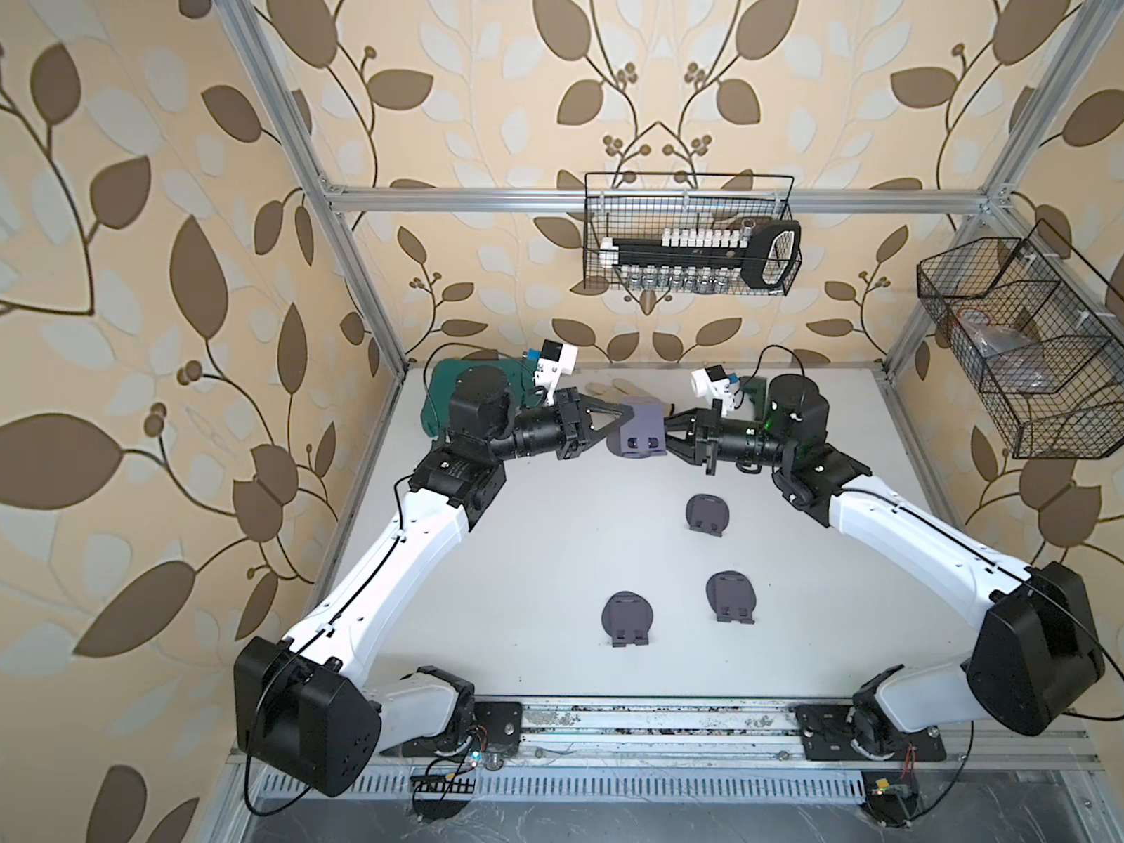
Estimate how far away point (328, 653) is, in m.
0.411
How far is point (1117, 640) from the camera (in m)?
0.712
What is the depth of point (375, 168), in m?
0.910
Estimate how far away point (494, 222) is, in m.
0.975
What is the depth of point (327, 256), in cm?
99.4
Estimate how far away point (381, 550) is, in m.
0.479
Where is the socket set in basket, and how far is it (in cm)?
(763, 253), 85.1 cm
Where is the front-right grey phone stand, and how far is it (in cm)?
(730, 594), 88.0 cm
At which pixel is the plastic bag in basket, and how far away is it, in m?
(1015, 361), 0.713 m
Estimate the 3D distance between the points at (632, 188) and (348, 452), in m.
0.761
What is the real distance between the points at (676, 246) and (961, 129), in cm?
51.1
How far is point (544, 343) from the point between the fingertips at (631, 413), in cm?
14.3
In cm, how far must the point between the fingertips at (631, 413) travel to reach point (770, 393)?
17.3
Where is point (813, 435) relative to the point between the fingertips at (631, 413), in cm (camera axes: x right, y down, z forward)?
21.1, 2.6, -6.0
